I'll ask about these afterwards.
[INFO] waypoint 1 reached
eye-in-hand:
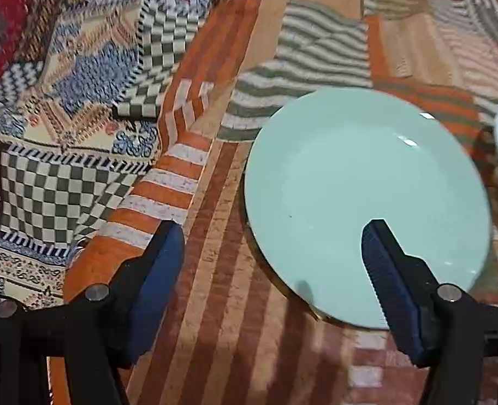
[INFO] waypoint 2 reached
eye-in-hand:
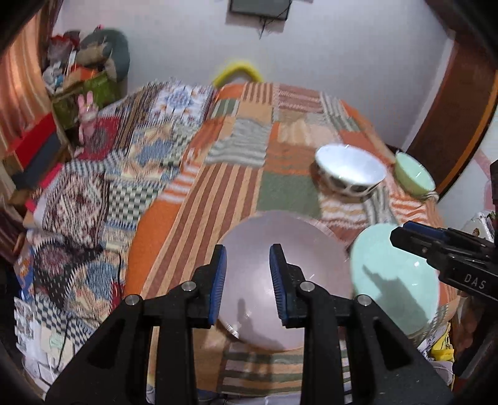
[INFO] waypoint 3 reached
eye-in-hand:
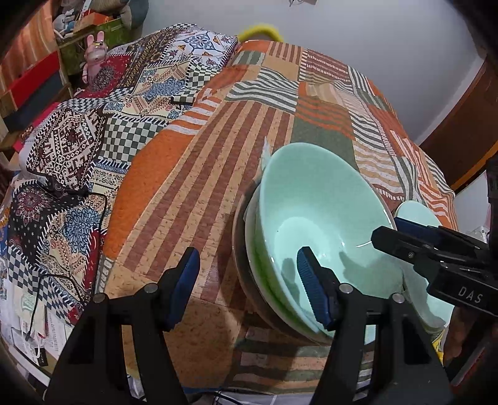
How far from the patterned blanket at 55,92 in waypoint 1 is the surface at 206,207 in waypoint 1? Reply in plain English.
Around 282 millimeters.

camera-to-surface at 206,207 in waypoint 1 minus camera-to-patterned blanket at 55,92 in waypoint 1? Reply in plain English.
Something like -124 millimeters.

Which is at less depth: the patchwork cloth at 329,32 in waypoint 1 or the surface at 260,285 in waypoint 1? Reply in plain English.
The nearer one is the surface at 260,285 in waypoint 1.

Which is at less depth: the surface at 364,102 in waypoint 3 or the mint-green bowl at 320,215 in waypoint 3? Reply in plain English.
The mint-green bowl at 320,215 in waypoint 3 is closer.

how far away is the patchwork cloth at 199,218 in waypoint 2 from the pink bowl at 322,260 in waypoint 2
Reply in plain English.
Best guess: 186 millimeters.

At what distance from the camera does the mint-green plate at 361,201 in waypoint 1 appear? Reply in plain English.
The camera is 224 millimeters from the mint-green plate at 361,201 in waypoint 1.

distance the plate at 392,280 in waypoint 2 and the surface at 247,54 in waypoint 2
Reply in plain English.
roughly 1497 millimeters

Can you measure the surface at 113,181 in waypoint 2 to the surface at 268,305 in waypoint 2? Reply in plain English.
Around 462 millimeters, point to point.

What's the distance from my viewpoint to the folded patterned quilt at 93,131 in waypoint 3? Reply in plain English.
About 311 millimeters.

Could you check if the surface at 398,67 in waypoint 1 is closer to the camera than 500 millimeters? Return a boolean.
True

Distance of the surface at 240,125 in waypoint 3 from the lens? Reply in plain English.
The camera is 245 millimeters from the surface at 240,125 in waypoint 3.

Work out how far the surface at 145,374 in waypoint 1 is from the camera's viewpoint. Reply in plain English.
The camera is 178 millimeters from the surface at 145,374 in waypoint 1.

